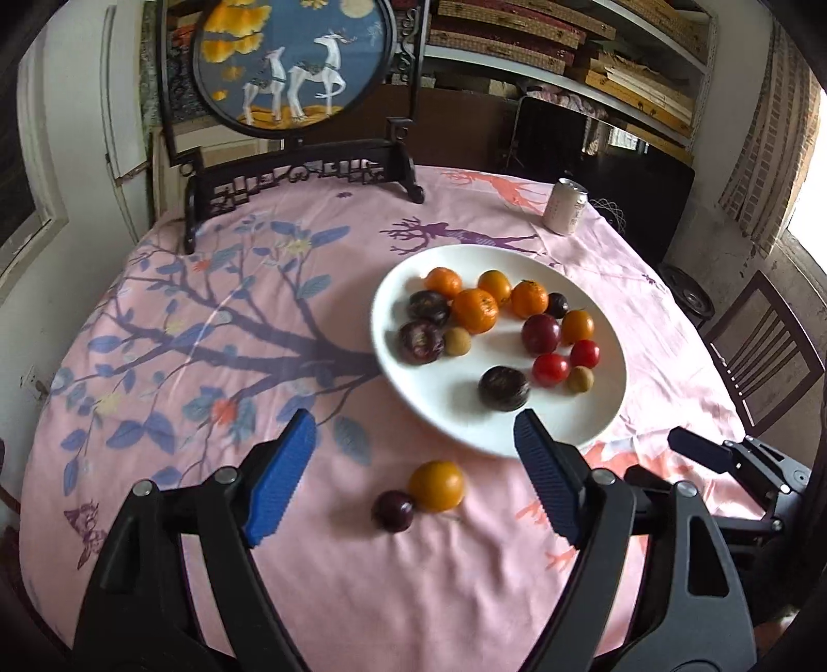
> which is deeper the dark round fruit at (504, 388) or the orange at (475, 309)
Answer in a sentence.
The orange is more distant.
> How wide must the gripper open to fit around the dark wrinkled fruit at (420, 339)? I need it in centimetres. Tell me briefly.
roughly 3.6 cm
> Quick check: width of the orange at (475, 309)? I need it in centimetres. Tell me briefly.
4.2 cm
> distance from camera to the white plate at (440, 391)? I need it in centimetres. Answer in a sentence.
The camera is 25.5 cm from the white plate at (440, 391).
